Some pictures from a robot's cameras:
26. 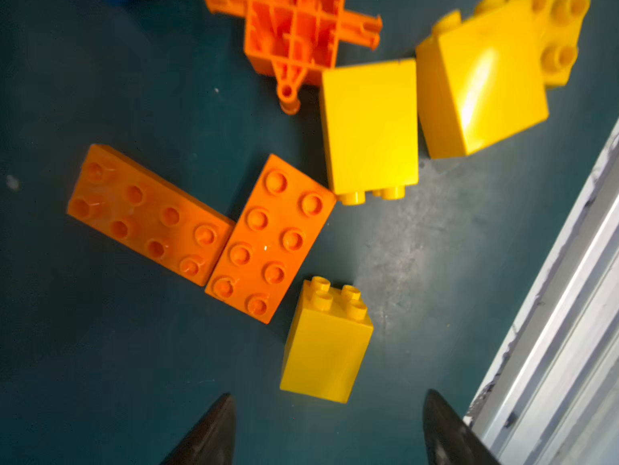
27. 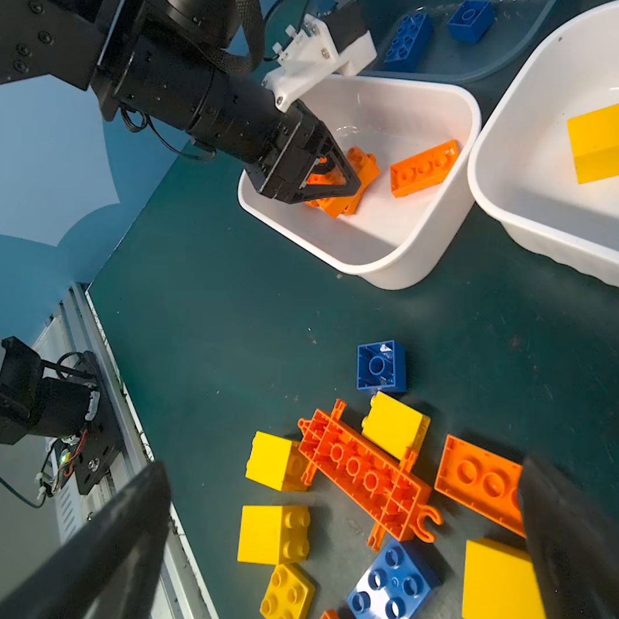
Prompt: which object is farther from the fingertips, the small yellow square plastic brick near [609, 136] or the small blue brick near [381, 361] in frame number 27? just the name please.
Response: the small yellow square plastic brick

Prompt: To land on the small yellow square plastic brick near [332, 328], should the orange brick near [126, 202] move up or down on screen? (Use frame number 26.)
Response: down

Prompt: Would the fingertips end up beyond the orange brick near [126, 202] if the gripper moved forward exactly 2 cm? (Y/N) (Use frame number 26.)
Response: N

